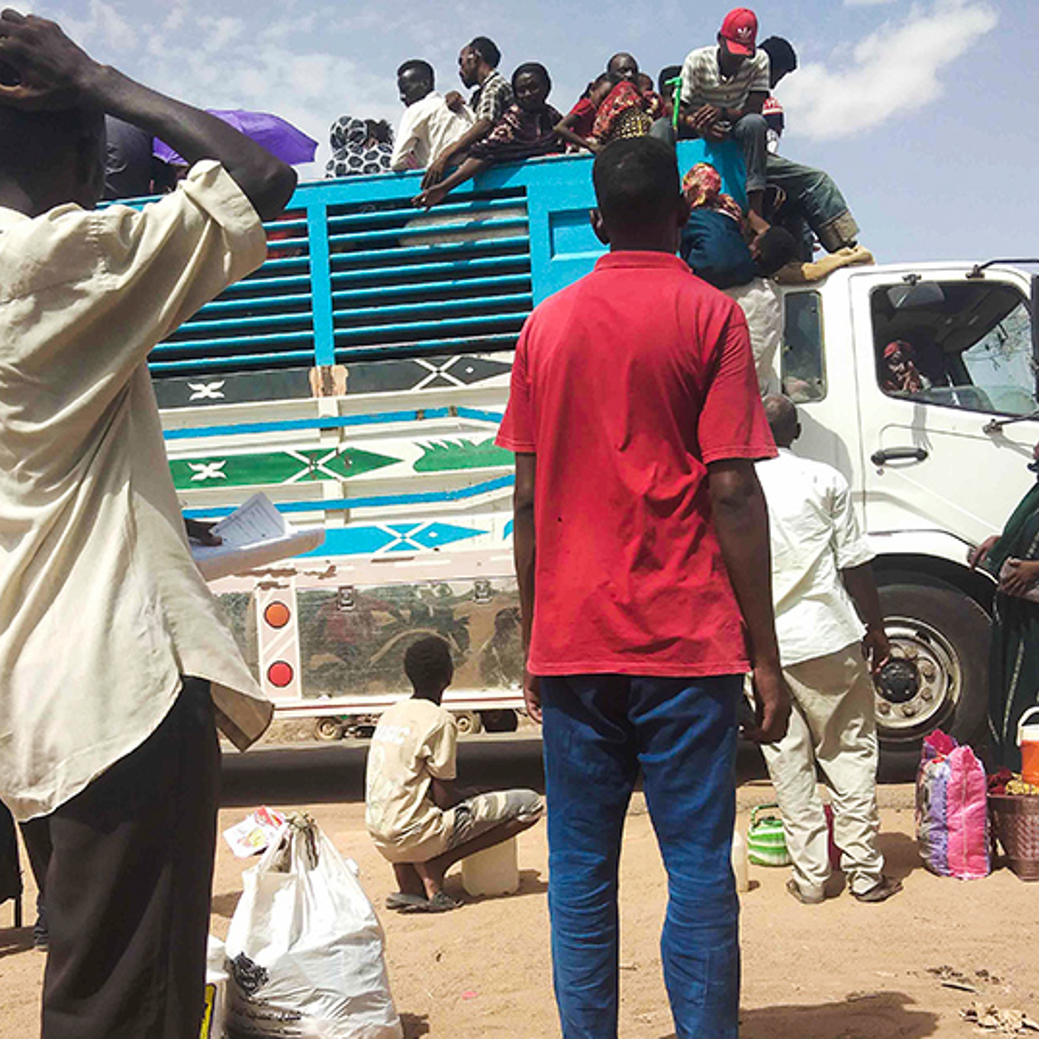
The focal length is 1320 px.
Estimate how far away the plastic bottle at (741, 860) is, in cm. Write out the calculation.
Edge pixels: (736, 828), (745, 892)
Real span ~ 22.8 cm
Span in the image = sqrt((745 - 736)**2 + (892 - 828)**2) = 65 px
Depth = focal length * real span / span in the image = 1320 * 22.8 / 65 = 463.0 cm
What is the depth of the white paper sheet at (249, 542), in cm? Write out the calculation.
Edge pixels: (198, 570), (324, 529)
Real span ~ 24.1 cm
Span in the image = sqrt((324 - 198)**2 + (570 - 529)**2) = 133 px
Depth = focal length * real span / span in the image = 1320 * 24.1 / 133 = 239.2 cm
